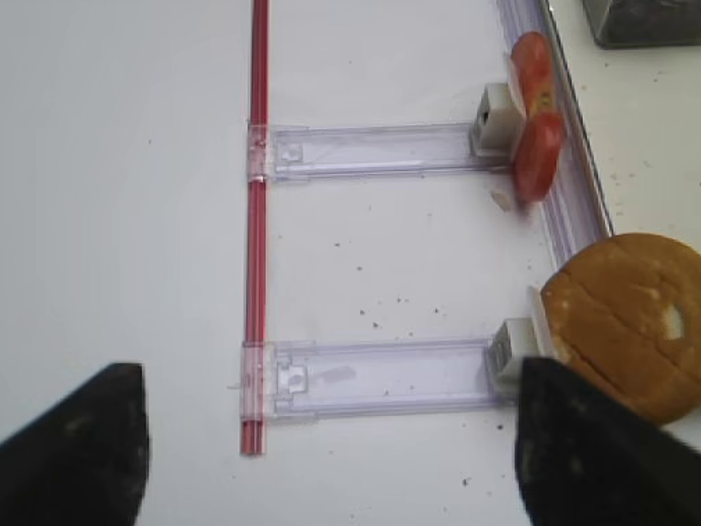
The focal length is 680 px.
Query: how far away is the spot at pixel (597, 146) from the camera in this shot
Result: The camera is 40.5 cm from the spot at pixel (597, 146).
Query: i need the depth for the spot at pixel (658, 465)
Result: Around 8.3 cm.
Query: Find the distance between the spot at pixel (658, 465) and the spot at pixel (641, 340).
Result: 23.1 cm or so.
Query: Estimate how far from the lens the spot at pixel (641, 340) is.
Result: 29.7 cm or so.
